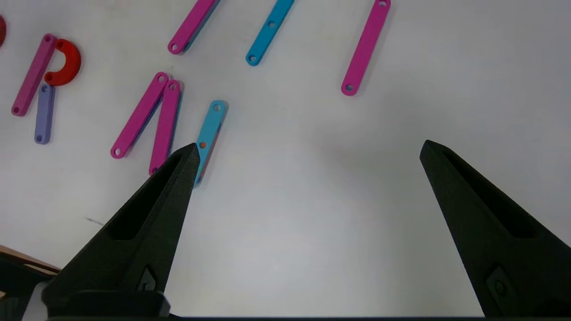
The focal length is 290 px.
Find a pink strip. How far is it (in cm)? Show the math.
Pixel: (44, 52)
Endpoints: (17, 115), (52, 35)
Span in pixels = sqrt((52 - 17)^2 + (115 - 35)^2) = 87 px
True span ≈ 12.6 cm
Depth = focal length * true span / span in pixels = 290 * 12.6 / 87 = 42.0 cm
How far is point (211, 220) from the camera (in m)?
0.361
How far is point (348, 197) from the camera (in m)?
0.340
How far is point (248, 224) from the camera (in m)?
0.354
